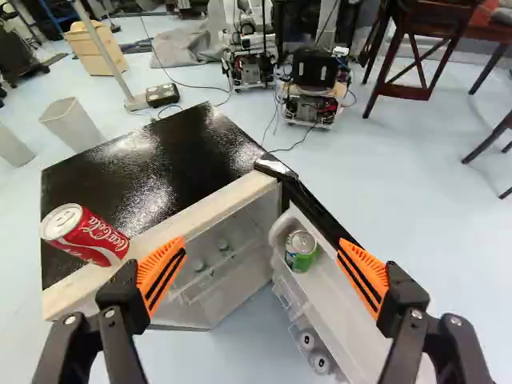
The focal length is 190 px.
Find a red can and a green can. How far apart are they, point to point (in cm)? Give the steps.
Red can: at (90, 235), depth ≈ 25.3 cm
Green can: at (301, 253), depth ≈ 35.9 cm
Difference in the image plane ≈ 30.6 cm
Depth difference = 35.9 - 25.3 = 10.6 cm
Total distance = sqrt(difference in the image plane^2 + depth difference^2) = sqrt(30.6^2 + 10.6^2) = 32.4 cm
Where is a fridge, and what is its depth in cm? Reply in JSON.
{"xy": [183, 151], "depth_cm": 46.1}
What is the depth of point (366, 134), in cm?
168.4
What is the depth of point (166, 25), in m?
4.08
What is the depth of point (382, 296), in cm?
11.6
